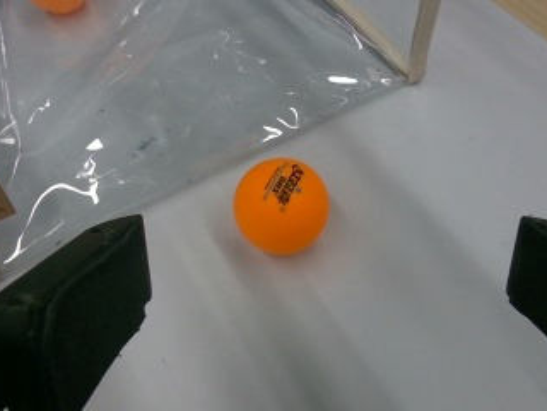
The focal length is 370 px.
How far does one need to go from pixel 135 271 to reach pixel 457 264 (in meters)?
0.141

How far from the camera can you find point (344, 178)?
0.187 meters

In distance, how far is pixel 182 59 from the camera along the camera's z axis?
231 mm

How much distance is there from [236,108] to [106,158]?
73 mm

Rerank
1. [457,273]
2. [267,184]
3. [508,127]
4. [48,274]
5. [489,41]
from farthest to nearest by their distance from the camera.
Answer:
[489,41], [508,127], [457,273], [267,184], [48,274]

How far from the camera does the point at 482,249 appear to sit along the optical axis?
0.167 metres

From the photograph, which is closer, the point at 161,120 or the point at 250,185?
the point at 250,185

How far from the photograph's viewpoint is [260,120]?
0.207 metres

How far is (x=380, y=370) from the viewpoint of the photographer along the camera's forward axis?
0.471 feet

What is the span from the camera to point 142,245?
0.272 feet

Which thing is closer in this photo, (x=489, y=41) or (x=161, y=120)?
(x=161, y=120)

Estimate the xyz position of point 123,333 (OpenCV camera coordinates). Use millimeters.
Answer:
(-29, 25, 75)

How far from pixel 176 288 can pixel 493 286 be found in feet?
0.455

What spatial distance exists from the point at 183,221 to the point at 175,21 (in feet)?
0.491

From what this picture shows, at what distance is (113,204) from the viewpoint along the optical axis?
0.182 metres

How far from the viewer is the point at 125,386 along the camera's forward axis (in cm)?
14.3

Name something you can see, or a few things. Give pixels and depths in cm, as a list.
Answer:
- orange ball [281,206]: 13.8 cm

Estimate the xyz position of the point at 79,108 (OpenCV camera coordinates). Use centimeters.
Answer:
(-10.7, -5.4, 21.1)
